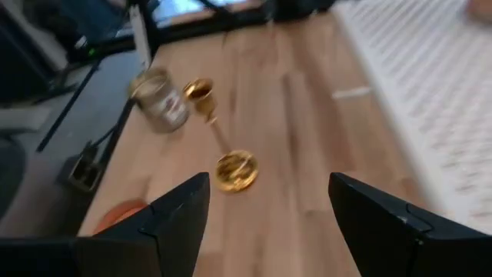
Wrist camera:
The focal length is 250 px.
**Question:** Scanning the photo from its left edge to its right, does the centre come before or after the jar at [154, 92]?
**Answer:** after

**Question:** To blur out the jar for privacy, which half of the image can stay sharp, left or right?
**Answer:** right

